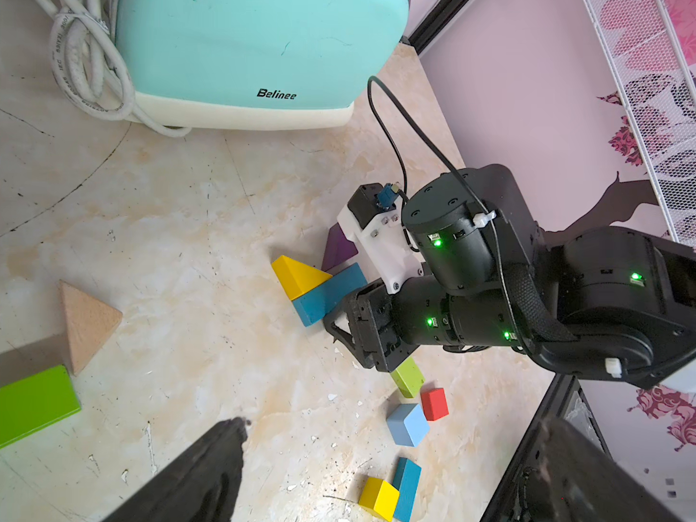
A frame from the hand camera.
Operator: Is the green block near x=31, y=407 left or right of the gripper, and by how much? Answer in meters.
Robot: 0.200 left
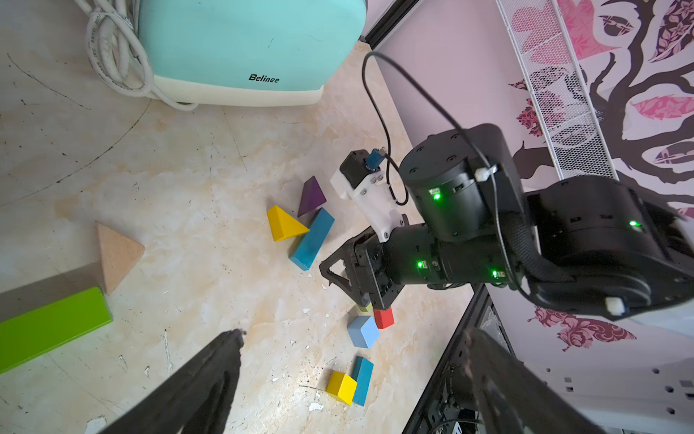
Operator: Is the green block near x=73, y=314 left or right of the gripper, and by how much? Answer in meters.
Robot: 0.201 left
